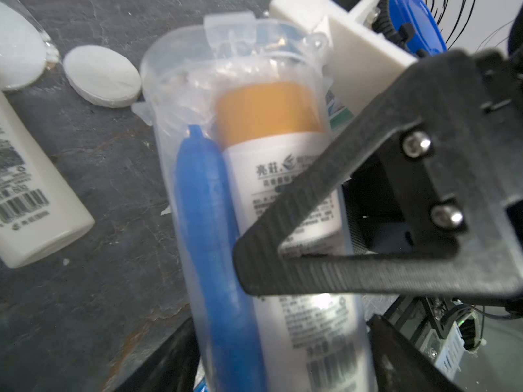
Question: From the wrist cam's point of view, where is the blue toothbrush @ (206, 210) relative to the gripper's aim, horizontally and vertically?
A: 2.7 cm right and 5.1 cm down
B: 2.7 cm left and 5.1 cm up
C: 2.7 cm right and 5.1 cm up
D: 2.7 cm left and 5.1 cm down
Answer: B

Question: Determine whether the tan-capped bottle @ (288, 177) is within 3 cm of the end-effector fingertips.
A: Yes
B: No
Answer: B

